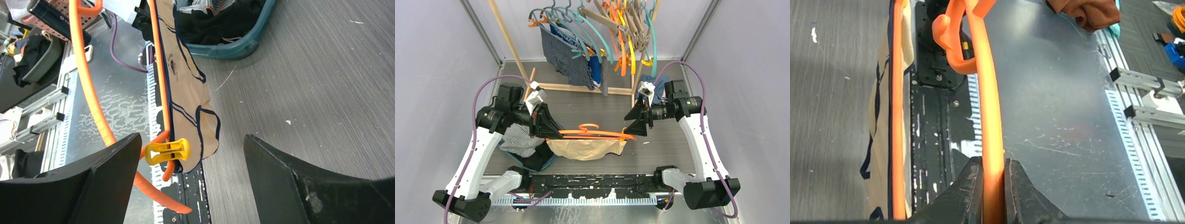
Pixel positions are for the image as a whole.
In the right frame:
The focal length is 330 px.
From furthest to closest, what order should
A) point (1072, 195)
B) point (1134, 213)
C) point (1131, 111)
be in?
point (1131, 111), point (1134, 213), point (1072, 195)

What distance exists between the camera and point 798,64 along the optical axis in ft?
1.640

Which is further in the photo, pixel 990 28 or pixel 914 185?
pixel 990 28

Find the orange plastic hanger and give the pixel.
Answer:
(988, 94)

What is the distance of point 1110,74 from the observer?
841 mm

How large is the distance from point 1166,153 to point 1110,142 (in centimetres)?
18.3

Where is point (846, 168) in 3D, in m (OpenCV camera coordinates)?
(-0.189, 0.076, 0.448)

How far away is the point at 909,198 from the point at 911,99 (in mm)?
168

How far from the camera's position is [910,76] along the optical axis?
0.577m

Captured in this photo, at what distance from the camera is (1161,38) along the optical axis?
9.683 ft

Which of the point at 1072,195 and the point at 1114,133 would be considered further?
the point at 1114,133

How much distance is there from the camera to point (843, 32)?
56.3cm

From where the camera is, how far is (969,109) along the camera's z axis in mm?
588

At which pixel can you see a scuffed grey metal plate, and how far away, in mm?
(1055, 109), 683 mm

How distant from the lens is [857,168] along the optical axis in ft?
1.489

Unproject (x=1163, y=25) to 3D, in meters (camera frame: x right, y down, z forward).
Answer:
(1.685, -0.829, 3.168)

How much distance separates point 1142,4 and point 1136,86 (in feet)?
9.037

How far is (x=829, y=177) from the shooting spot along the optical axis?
1.422ft

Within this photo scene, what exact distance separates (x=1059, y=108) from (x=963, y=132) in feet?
0.762
